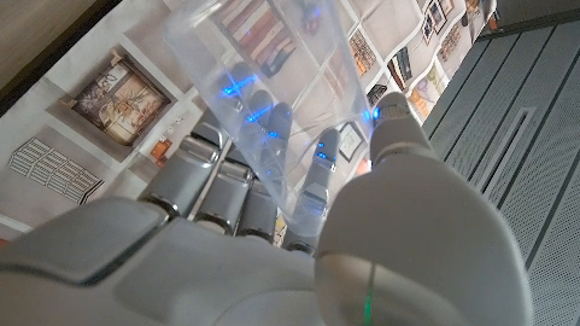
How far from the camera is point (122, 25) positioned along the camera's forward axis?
53.8 cm

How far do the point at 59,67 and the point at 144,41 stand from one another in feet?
0.480

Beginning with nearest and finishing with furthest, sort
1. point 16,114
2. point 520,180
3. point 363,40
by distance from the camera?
point 16,114 < point 363,40 < point 520,180

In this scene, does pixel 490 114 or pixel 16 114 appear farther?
pixel 490 114

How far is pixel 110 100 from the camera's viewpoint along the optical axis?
55.4 centimetres

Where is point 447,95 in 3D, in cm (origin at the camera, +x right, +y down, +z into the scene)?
(119.2, -46.4, 196.1)

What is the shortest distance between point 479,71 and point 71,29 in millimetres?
2282

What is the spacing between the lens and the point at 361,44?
80.4cm

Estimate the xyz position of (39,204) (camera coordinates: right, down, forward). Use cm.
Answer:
(-47.8, 7.4, 53.8)

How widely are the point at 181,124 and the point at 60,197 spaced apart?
261mm

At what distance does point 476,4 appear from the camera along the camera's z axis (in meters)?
1.018

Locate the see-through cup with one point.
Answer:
[268, 38]

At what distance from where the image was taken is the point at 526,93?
1541 mm

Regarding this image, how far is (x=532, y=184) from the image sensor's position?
1.236 metres

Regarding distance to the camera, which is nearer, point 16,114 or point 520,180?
point 16,114

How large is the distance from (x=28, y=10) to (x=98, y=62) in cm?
15.1

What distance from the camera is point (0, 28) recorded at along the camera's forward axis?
1.202 feet

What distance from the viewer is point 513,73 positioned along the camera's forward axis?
66.52 inches
